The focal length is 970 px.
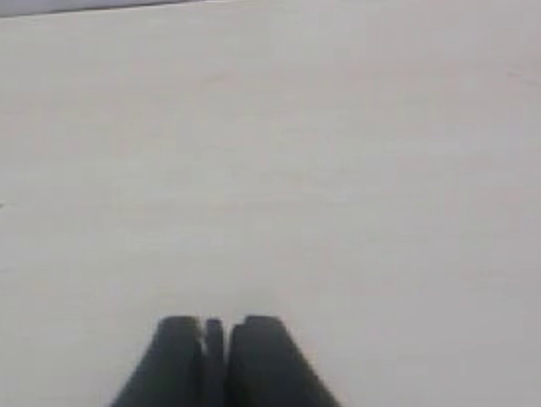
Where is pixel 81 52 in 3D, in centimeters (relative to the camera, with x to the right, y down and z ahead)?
(-12.2, -9.8, 62.0)

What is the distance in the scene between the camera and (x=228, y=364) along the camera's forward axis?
104mm

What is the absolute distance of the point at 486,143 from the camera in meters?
0.511

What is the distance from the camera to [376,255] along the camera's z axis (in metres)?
0.436

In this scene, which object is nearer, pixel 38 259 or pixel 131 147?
pixel 38 259

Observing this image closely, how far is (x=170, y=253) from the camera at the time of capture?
1.449 ft

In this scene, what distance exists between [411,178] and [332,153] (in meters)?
0.046

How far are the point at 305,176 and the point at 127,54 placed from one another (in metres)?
0.185

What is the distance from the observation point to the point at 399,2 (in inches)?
26.22

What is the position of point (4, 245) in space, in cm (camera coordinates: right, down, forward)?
(-12.4, 2.0, 45.0)

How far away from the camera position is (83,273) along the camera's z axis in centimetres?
43.1

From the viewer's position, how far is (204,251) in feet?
1.446

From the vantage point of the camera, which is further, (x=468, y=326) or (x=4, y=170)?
(x=4, y=170)

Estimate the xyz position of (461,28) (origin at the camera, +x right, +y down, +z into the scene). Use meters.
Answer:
(0.123, -0.113, 0.630)

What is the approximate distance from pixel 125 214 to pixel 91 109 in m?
0.111

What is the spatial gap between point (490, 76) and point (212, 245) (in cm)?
22.3

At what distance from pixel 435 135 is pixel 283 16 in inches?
7.05

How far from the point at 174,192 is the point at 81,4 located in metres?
0.243

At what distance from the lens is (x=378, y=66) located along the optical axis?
588mm

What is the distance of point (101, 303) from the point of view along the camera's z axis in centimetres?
41.5
